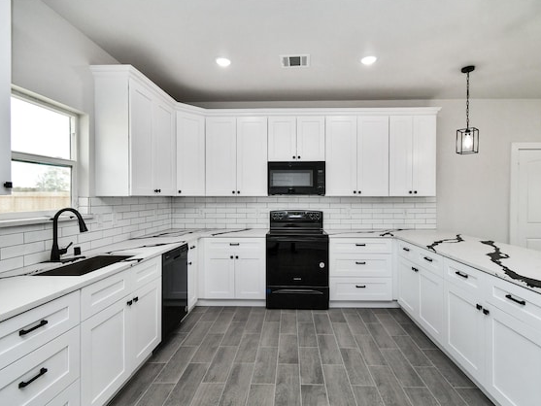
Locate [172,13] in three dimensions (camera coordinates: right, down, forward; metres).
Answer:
(-0.74, -1.45, 2.03)

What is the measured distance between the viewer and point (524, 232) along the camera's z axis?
3.50 meters

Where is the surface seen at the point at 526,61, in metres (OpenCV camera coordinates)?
(2.65, -1.46, 2.51)

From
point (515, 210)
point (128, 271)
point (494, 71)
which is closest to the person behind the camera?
point (128, 271)

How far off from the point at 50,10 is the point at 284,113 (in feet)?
7.65

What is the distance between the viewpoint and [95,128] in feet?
8.15

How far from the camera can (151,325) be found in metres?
2.23

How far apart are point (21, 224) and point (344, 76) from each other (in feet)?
10.3

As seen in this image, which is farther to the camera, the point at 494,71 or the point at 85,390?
the point at 494,71

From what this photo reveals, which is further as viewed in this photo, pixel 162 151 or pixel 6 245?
pixel 162 151

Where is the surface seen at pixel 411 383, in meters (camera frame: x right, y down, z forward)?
(1.06, 1.35, 1.89)

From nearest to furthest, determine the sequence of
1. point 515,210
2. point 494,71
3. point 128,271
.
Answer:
1. point 128,271
2. point 494,71
3. point 515,210

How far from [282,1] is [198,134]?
2.06m

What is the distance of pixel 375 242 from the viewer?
10.4 feet

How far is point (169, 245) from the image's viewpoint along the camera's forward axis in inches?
103

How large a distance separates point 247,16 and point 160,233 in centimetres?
258

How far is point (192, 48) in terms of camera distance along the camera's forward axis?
2.49 m

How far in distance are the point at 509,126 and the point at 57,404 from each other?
214 inches

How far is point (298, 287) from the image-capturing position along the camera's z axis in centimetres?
319

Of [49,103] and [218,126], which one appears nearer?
[49,103]

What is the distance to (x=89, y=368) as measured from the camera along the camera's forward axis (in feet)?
5.16

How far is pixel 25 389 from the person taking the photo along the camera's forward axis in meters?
1.20

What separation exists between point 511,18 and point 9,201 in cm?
385
